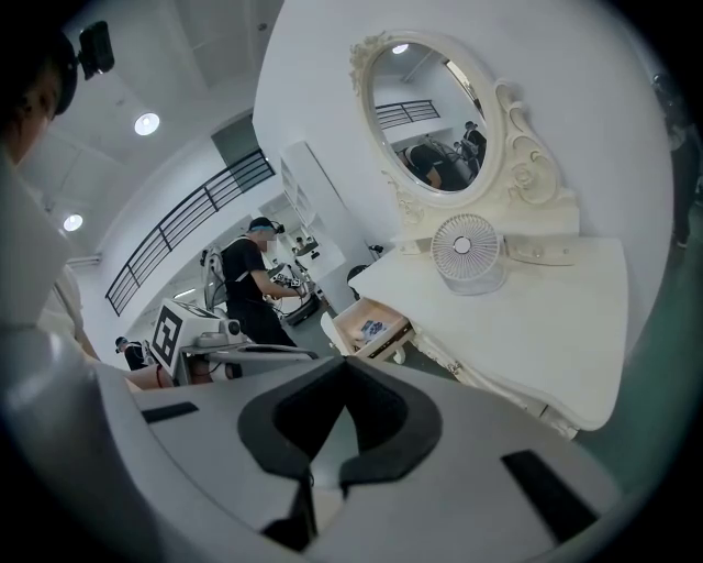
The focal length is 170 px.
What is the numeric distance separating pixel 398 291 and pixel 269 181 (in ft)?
14.21

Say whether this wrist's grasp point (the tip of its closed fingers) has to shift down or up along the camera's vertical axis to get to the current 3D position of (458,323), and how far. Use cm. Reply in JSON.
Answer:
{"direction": "down", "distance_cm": 4.3}

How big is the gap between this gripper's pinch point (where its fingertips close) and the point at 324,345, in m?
2.02

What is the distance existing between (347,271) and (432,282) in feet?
3.65

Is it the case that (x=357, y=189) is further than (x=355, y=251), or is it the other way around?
(x=355, y=251)

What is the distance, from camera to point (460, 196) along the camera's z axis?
470mm

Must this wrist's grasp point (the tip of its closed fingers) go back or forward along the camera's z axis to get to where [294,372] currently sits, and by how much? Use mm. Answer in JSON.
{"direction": "back", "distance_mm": 23}

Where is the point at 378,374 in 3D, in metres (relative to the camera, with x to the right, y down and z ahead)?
(0.016, 0.053, 0.085)

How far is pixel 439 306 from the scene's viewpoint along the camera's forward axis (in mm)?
387

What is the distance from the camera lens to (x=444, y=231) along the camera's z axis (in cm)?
34.3

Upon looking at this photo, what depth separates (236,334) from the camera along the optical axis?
18.0 cm

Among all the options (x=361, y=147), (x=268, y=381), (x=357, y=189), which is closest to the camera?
(x=268, y=381)

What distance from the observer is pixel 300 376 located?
78mm

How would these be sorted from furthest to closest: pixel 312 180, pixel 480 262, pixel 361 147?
pixel 312 180 → pixel 361 147 → pixel 480 262

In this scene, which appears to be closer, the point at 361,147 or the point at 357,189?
the point at 361,147

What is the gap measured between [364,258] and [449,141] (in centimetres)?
120.1

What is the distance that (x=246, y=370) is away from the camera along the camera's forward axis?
0.12 metres

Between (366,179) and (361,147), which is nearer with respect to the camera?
(361,147)

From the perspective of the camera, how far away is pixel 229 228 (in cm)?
346.0

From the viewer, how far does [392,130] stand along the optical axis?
568 mm

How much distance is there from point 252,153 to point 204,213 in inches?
77.48

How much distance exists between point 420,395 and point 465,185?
65.2 cm

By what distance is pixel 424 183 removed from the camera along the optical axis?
624mm

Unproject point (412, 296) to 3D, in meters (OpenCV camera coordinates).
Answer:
(0.190, 0.055, 0.490)

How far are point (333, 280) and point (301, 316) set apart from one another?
1.76 metres

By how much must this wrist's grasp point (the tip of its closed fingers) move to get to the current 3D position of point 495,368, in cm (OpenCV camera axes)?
(23.5, 8.9, 8.5)

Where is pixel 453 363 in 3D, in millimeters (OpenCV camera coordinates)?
(251, 208, 343)
